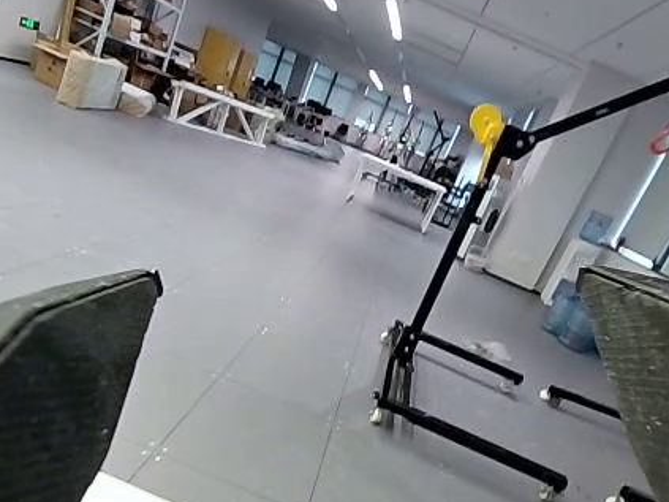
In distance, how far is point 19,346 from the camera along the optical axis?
2.55 inches

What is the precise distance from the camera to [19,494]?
0.223ft

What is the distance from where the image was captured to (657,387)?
0.071 metres

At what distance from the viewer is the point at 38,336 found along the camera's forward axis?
0.067m

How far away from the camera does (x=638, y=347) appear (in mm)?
76

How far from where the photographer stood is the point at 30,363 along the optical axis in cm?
6.7

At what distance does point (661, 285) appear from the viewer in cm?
7.5

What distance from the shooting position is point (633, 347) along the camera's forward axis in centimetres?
7.7

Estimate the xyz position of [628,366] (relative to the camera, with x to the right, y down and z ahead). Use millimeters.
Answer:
(50, 20, 79)

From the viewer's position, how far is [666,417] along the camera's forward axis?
0.070 metres

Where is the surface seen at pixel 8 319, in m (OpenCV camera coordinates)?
(-0.044, 0.009, 0.067)
